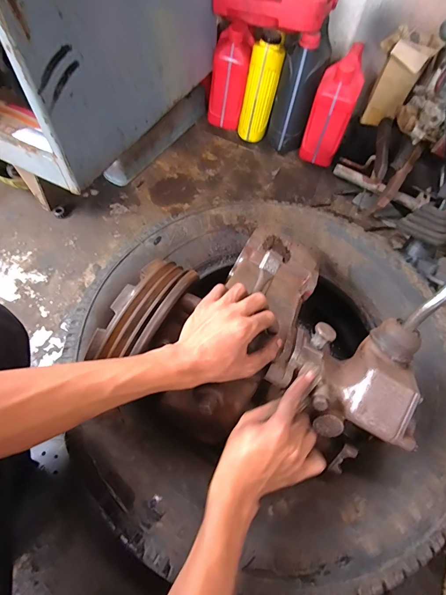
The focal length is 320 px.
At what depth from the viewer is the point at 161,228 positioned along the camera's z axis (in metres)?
0.66

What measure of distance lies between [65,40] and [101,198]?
430 millimetres

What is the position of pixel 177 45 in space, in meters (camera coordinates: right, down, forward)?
(-0.111, -0.616, 0.782)

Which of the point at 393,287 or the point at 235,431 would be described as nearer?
the point at 235,431

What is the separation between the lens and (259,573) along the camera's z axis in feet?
1.29

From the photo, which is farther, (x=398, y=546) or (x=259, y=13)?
(x=259, y=13)

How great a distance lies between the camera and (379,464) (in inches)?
18.71

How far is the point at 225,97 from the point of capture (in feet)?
3.30

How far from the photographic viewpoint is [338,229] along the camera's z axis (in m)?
0.68

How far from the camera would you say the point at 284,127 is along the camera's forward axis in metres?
1.00

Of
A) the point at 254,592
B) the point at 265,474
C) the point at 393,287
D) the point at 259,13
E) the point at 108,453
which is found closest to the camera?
the point at 265,474

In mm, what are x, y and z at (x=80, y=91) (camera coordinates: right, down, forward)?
(-260, -377, 586)

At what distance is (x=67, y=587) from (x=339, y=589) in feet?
1.42

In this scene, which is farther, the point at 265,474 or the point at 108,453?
the point at 108,453

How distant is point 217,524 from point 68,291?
0.63 meters

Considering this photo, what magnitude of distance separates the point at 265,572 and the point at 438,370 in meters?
0.40

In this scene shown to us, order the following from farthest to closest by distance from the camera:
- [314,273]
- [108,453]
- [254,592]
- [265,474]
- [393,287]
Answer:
[393,287]
[314,273]
[108,453]
[254,592]
[265,474]

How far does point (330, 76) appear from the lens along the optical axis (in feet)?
2.82

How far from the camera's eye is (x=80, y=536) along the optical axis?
552 millimetres

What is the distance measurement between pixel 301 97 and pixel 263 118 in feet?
0.47

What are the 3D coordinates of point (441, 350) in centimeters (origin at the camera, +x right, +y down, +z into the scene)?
(37.4, 9.0, 54.9)

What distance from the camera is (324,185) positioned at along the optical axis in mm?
990

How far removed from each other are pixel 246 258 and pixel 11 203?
2.465 feet
